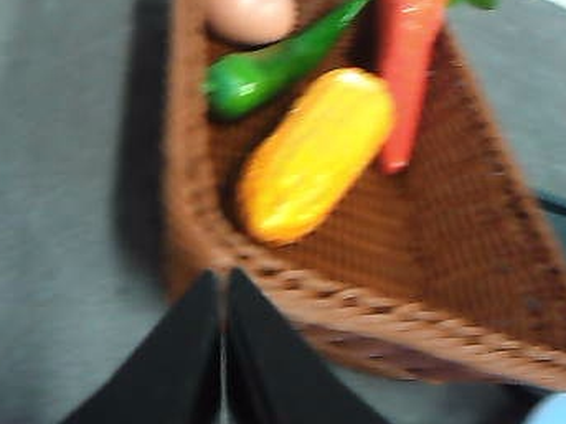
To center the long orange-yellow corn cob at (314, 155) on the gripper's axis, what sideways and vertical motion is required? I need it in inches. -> 1.5 in to the right, 2.4 in down
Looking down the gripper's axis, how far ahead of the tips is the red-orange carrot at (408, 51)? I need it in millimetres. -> 328 mm
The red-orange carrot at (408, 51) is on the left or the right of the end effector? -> right
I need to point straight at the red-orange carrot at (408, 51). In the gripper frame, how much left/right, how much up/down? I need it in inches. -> 4.3 in to the right, 2.1 in down
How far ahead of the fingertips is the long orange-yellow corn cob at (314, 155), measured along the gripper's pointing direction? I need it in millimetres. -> 190 mm
